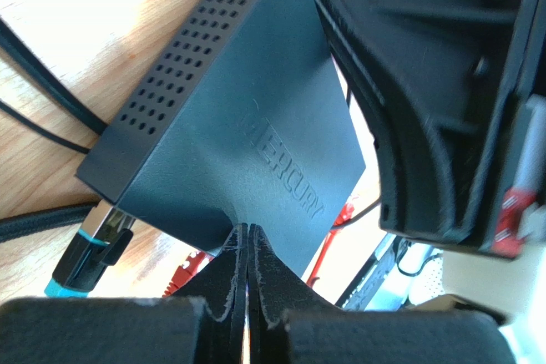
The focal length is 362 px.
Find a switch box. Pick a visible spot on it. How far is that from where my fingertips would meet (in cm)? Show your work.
Where the fingertips would meet: at (247, 234), depth ≈ 14.9 cm
Switch box: at (223, 152), depth ≈ 12.8 cm
Forward = object depth - fingertip depth = 12.8 - 14.9 = -2.1 cm
Right of the fingertips ≈ -0.8 cm
Down from the fingertips ≈ -3.2 cm
Distance = sqrt(forward^2 + right^2 + down^2) = sqrt((-2.1)^2 + (-0.8)^2 + (-3.2)^2) = 3.9 cm
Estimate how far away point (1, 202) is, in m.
0.11
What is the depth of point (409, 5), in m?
0.13
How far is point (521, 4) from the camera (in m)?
0.11
